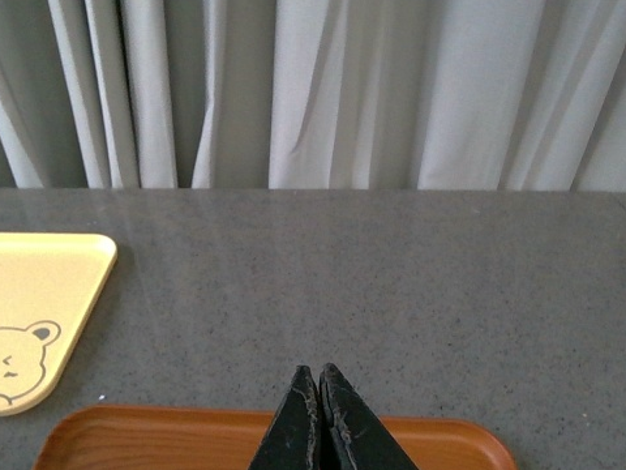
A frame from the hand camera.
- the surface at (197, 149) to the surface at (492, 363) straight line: 416 millimetres
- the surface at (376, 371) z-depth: 403 millimetres
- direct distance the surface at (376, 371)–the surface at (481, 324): 112 millimetres
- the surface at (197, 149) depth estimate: 638 millimetres
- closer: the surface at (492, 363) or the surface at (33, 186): the surface at (492, 363)
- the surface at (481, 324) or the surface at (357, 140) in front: the surface at (481, 324)
